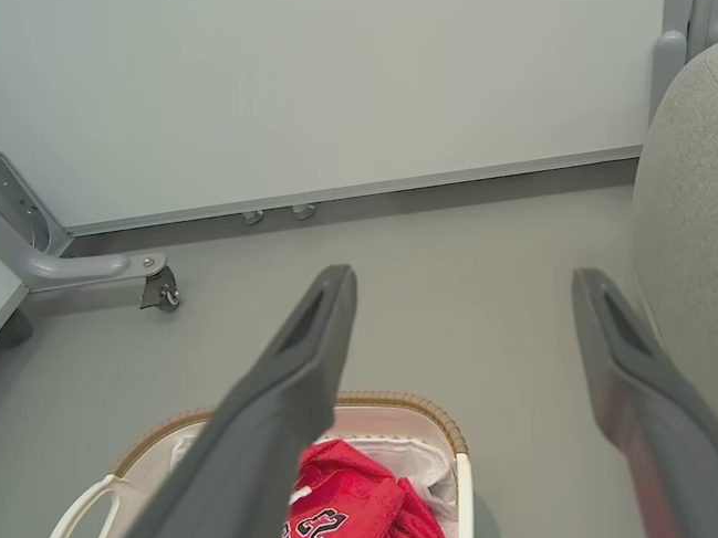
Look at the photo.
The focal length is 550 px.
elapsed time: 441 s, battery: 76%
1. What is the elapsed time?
The elapsed time is 441 s.
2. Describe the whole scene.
A gripper's two grey fingers reach over a grey floor, with a cream basket holding red and white cloth below them. A large white panel with a grey frame stands across the back, and a caster wheel on a grey leg is at the left. A rounded beige surface is at the right edge.
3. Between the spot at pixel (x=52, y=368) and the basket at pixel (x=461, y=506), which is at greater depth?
The spot at pixel (x=52, y=368)
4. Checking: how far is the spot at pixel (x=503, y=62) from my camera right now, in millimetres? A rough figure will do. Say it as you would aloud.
Seven hundred ten millimetres
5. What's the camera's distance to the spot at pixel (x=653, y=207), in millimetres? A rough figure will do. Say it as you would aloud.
Four hundred twenty-nine millimetres
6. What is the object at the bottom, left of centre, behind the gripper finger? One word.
Basket
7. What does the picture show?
It shows a gripper above a basket of red and white cloth on a grey floor, in front of a large white panel.
